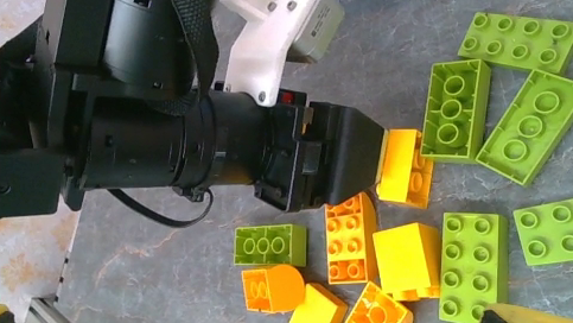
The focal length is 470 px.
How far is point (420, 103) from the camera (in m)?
0.33
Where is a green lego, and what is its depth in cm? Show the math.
Pixel: (516, 42)
Endpoints: (517, 68), (524, 16)
Apparent size = sqrt((524 - 517)^2 + (68 - 16)^2) = 52 px
Physical size: about 3.4 cm
Depth = focal length * physical size / apparent size = 470 * 3.4 / 52 = 30.7 cm
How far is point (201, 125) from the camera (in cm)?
24.1
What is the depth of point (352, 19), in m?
0.40
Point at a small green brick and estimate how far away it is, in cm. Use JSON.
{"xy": [263, 244], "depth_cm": 38.7}
